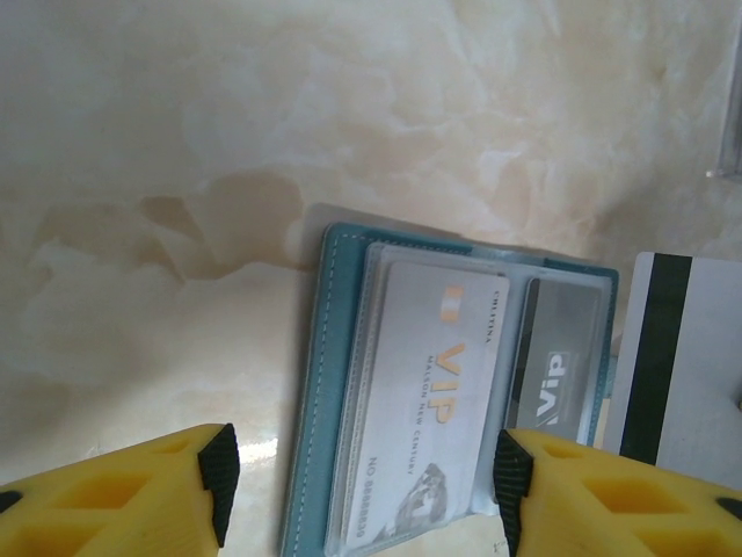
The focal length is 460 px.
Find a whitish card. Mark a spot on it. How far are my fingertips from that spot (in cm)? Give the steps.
Where the fingertips would meet: at (367, 448), depth ≈ 9.4 cm
Whitish card: at (442, 313), depth ≈ 14.1 cm
Ahead = object depth − fingertip depth = 14.1 − 9.4 = 4.7 cm
Right of the fingertips ≈ 2.4 cm
Down from the fingertips ≈ -2.5 cm
Straight-line distance = √(ahead² + right² + down²) = √(4.7² + 2.4² + (-2.5)²) = 5.8 cm
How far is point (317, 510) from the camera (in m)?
0.13
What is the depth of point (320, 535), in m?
0.13
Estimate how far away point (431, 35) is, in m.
0.14
